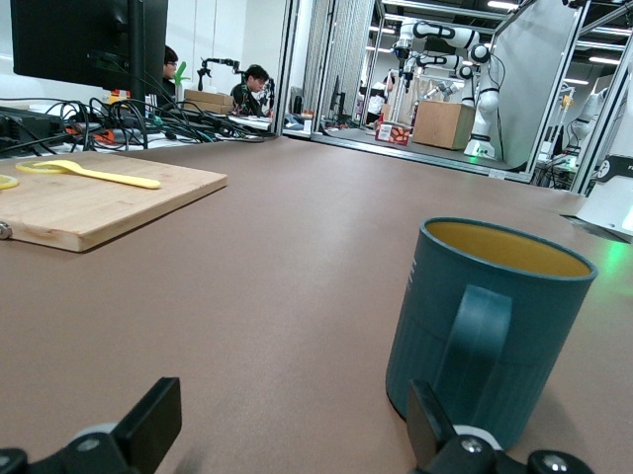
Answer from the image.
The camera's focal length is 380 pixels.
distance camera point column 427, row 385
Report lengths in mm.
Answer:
142 mm
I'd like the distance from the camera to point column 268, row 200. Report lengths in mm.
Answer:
578 mm
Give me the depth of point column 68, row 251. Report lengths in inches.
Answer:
12.2 in
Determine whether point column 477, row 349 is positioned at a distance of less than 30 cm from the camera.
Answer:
Yes
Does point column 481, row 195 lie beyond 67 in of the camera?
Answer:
No
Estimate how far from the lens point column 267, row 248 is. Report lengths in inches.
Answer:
15.2 in
